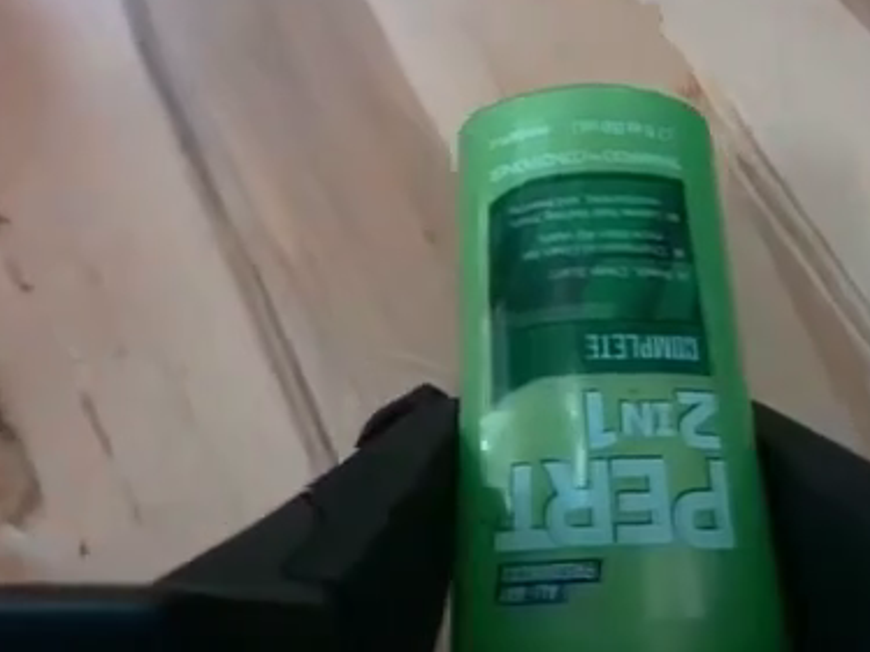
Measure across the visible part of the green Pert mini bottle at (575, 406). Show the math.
Physical span: about 3.3 cm
Edge pixels: (462, 406), (748, 406)
Span in the image = 748 - 462 = 286 px
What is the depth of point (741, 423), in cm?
8.7
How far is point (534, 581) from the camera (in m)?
0.077
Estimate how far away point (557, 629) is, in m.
0.075
